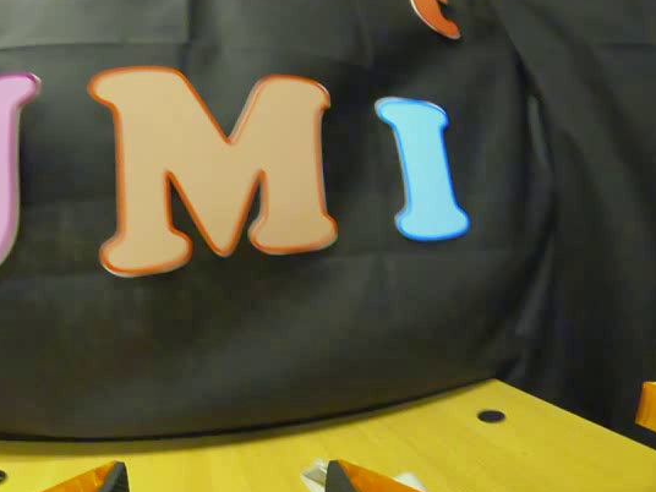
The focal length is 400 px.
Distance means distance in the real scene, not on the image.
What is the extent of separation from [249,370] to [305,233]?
0.738ft

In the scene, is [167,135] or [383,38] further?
[383,38]

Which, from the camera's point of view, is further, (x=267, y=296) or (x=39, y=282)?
(x=267, y=296)

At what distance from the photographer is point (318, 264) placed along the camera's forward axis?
0.540 meters

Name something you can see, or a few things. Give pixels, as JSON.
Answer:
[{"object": "yellow wooden table", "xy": [548, 468]}]

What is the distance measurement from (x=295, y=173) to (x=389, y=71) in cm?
31.8

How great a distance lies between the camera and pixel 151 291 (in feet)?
1.401

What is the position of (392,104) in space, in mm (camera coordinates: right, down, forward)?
(121, -273, 629)

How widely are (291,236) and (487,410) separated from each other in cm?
48.0

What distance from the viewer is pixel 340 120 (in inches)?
22.57

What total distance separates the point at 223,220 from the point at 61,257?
0.663 ft

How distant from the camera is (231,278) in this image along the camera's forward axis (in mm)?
476

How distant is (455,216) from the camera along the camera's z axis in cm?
69.3

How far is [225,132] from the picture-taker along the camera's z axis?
482mm

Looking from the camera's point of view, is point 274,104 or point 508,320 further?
point 508,320

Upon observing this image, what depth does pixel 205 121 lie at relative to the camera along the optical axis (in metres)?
0.456

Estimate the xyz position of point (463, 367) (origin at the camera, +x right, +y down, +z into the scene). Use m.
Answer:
(0.272, 0.250, 0.695)

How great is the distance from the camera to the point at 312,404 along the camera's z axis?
55.1 cm
